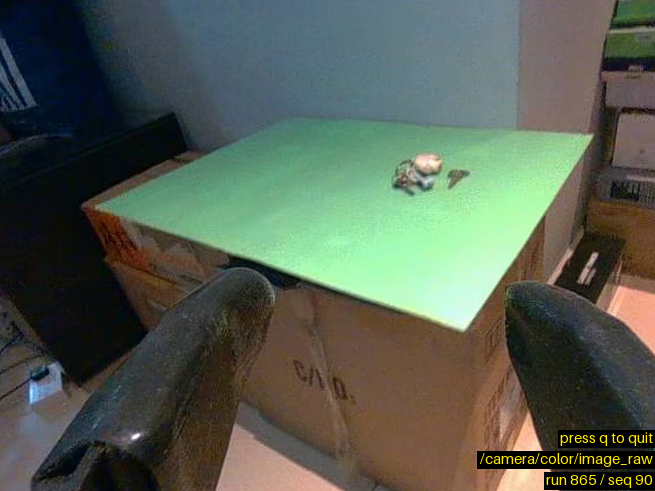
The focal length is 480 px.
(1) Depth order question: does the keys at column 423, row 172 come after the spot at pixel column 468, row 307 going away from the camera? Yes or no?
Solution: Yes
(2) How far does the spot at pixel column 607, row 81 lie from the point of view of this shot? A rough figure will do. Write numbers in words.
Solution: One thousand thirty-one millimetres
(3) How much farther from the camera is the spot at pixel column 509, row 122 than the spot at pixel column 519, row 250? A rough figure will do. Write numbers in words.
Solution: Two hundred sixty-two millimetres
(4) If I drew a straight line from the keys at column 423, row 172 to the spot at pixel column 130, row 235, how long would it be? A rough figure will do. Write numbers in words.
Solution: Six hundred forty-three millimetres
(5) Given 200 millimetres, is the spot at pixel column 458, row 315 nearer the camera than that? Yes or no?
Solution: No
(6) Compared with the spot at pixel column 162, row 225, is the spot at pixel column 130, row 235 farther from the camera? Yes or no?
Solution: Yes
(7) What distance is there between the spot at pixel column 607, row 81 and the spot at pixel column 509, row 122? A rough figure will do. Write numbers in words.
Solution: Five hundred one millimetres
